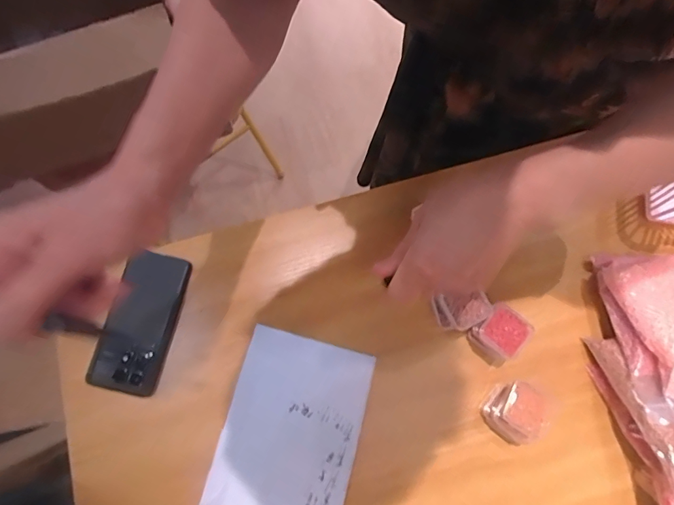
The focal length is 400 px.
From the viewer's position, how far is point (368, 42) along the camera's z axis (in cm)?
138.6

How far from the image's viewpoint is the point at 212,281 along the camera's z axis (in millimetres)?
499

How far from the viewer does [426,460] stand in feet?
1.449

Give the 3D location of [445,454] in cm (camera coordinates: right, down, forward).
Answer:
(11.8, 22.1, 44.3)

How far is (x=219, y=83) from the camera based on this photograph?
0.966 feet

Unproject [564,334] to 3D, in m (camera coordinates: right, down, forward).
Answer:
(0.268, 0.097, 0.478)

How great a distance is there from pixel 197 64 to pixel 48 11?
835 millimetres

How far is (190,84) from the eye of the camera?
0.280 m

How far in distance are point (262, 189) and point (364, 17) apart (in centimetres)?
68.2

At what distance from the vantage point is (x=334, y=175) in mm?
1388

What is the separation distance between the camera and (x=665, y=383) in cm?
40.1

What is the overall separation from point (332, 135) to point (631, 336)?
3.705 ft

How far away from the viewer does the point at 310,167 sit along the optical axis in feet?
4.479

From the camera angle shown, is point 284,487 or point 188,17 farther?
point 284,487

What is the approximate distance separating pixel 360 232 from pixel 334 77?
1.034 m

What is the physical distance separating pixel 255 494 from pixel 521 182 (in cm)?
40.6

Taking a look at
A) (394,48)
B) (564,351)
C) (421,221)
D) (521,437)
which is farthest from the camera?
(394,48)

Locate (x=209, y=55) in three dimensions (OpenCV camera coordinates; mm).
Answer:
(-92, -142, 289)

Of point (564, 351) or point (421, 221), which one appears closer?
point (421, 221)

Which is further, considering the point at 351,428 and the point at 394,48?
the point at 394,48

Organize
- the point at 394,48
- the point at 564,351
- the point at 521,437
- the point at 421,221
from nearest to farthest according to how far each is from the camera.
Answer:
the point at 421,221
the point at 521,437
the point at 564,351
the point at 394,48

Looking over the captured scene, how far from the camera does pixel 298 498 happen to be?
0.431 m

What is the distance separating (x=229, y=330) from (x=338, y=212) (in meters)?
0.194
